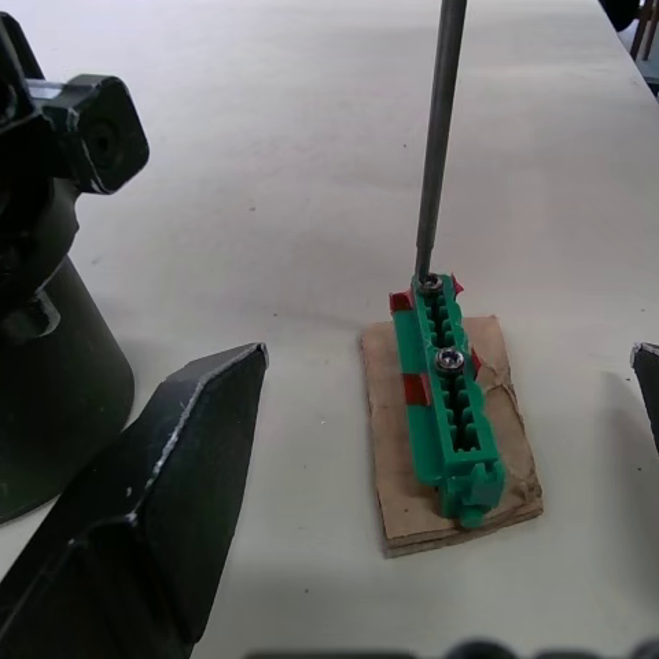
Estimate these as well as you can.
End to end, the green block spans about forty-six millimetres.
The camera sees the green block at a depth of eighty-two millimetres.
